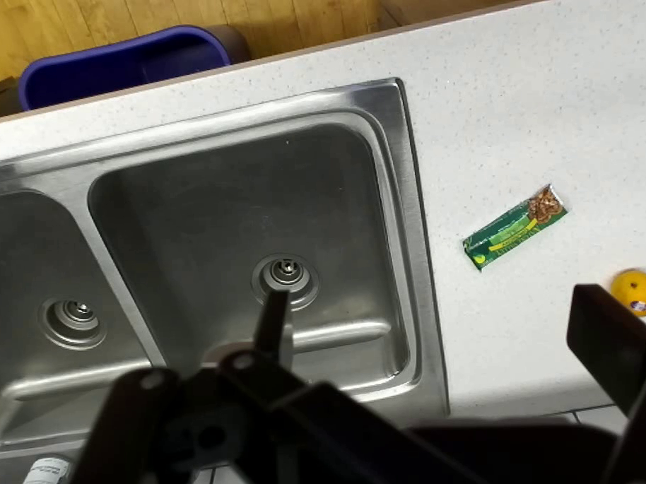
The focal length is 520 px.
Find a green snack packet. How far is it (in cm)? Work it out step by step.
Location: (516, 228)
Edge pixels: (469, 257), (558, 198)
Size in pixels = sqrt((558 - 469)^2 + (257 - 198)^2) = 107 px
True size ≈ 13.0 cm
Distance from the camera = focal length * true size / size in pixels = 520 * 13.0 / 107 = 63.2 cm
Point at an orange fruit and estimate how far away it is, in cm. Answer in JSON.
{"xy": [637, 292], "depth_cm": 68.8}
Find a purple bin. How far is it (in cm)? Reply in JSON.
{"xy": [158, 66], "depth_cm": 91.4}
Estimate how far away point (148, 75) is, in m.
0.922
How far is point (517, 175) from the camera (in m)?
0.622
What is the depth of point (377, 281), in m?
0.840
